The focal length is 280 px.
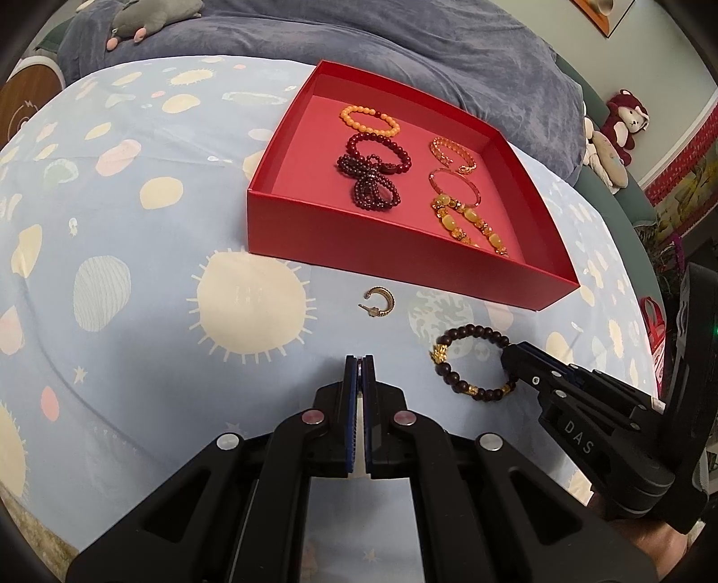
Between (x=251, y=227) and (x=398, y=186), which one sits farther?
(x=398, y=186)

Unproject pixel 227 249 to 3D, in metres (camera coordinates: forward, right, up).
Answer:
(0.144, -0.076, 0.024)

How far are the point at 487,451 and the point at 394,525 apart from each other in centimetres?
8.8

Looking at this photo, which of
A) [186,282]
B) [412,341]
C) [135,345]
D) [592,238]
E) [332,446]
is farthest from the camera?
[592,238]

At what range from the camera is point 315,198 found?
0.181m

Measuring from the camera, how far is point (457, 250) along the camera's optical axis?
0.461 ft

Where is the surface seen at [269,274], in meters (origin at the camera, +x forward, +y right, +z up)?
(0.147, -0.050, 0.010)

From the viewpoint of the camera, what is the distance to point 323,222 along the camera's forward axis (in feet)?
0.410

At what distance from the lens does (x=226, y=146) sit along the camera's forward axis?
18.2cm

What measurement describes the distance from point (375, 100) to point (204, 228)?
0.246 m

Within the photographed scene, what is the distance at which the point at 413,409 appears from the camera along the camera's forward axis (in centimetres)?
13.8

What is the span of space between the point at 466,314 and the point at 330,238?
107 mm

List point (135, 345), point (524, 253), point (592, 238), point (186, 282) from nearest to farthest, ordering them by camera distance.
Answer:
point (135, 345), point (186, 282), point (524, 253), point (592, 238)

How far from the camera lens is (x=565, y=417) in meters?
0.086

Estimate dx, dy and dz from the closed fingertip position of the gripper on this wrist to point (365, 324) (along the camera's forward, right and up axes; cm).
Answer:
(2.2, 0.3, 1.7)

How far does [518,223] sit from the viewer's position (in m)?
0.248

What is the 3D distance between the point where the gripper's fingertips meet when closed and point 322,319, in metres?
0.031

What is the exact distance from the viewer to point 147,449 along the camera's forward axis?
8.3 cm

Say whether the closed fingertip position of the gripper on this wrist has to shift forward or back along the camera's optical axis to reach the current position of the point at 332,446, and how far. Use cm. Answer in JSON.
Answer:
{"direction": "back", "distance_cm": 6.0}

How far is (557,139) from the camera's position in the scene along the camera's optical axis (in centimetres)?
84.3

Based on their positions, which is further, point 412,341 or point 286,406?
point 412,341

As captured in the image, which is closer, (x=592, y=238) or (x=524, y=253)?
(x=524, y=253)

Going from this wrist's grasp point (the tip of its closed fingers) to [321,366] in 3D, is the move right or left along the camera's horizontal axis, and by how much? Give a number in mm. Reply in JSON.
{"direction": "left", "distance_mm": 19}

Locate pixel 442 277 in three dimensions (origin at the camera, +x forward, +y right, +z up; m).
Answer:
(0.166, 0.051, 0.009)

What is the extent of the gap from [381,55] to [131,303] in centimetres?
91.1

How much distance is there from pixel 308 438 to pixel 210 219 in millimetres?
140

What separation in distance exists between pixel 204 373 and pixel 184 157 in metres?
0.164
